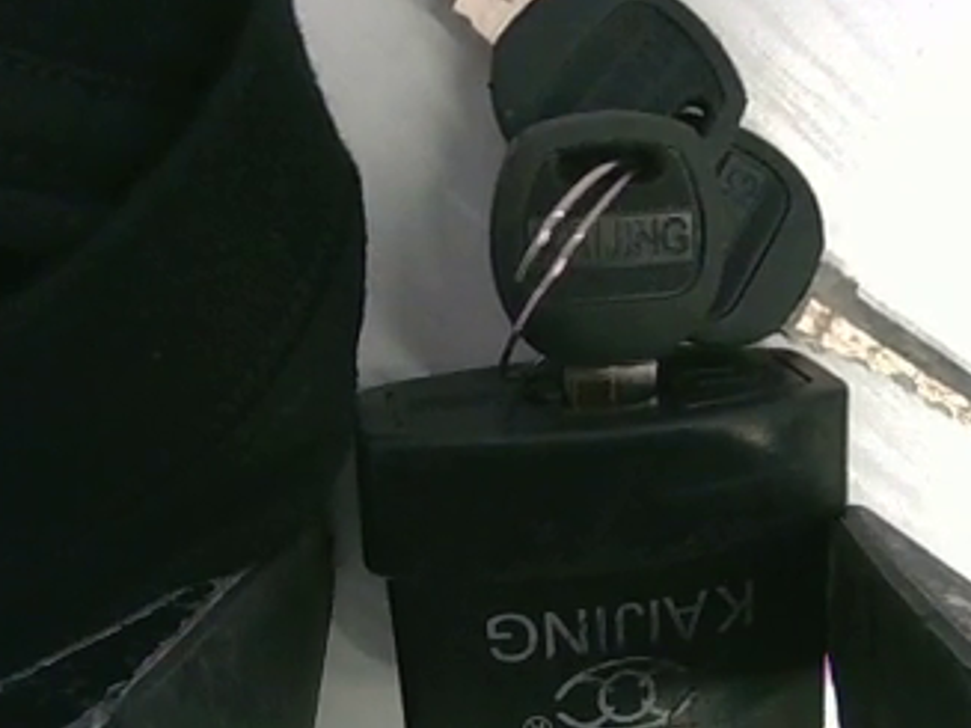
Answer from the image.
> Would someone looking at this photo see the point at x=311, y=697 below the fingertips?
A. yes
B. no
A
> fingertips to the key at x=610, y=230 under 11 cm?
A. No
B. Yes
B
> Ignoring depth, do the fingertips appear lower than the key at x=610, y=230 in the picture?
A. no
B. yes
B
